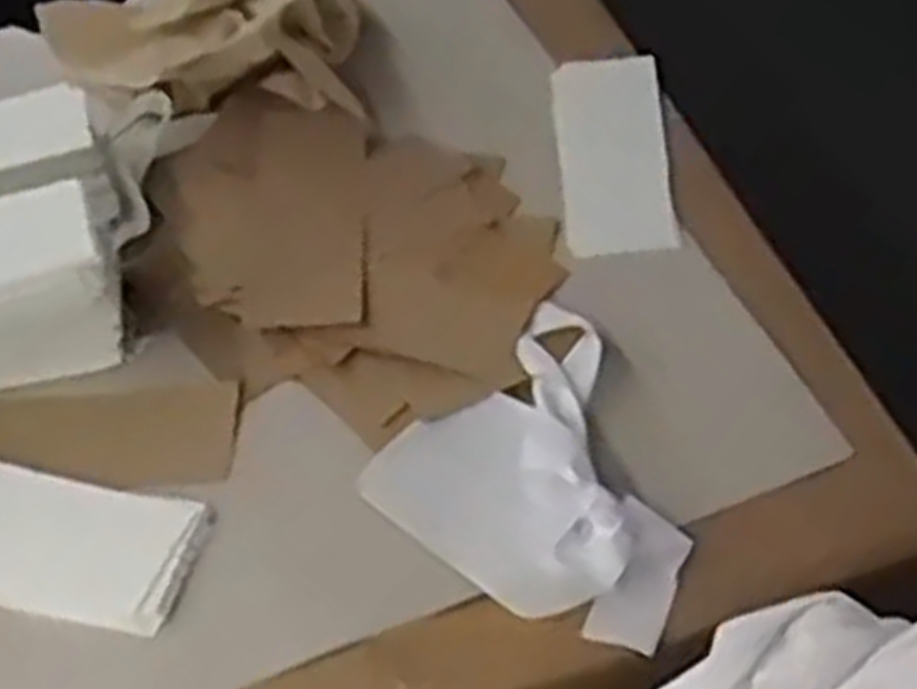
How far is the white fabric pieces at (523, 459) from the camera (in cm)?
54.6
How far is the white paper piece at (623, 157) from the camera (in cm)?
70.8
